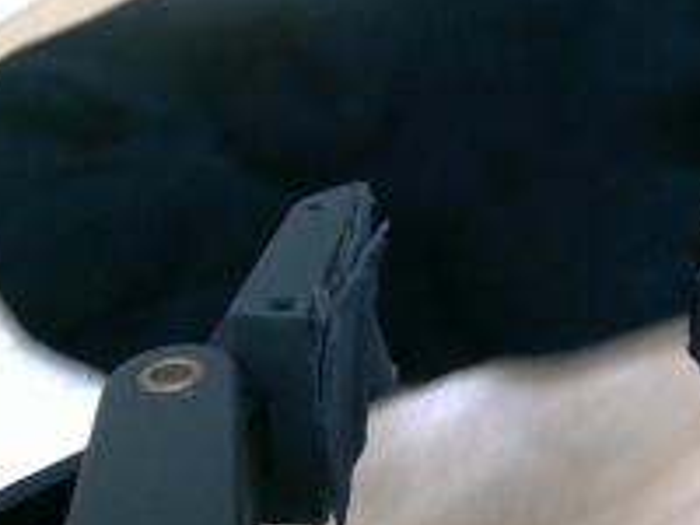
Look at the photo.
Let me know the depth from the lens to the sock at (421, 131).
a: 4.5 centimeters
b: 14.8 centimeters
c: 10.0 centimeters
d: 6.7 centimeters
b
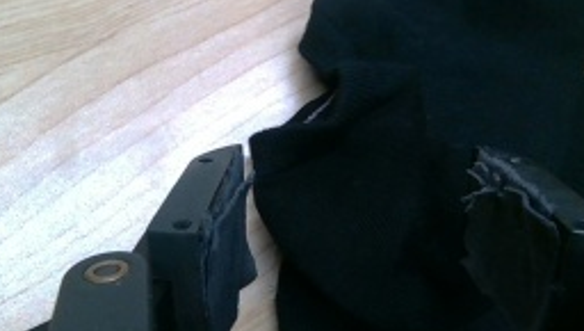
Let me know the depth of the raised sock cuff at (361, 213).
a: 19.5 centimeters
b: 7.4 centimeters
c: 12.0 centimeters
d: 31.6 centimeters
c
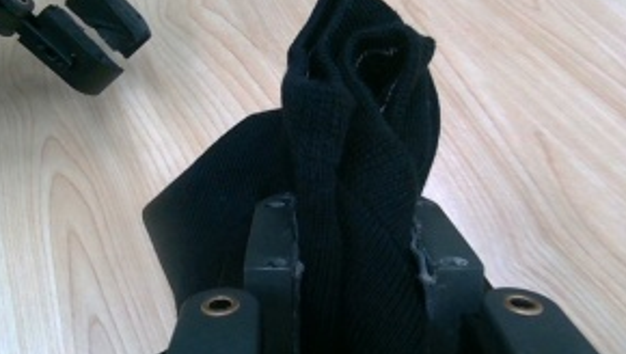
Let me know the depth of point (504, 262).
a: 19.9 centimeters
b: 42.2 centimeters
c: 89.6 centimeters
a
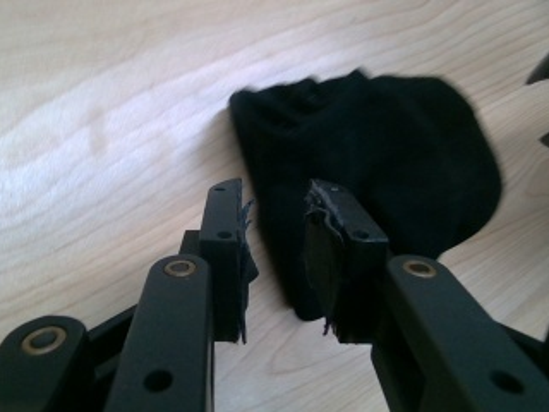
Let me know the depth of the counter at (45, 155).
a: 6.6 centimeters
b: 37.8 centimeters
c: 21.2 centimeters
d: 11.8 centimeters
d
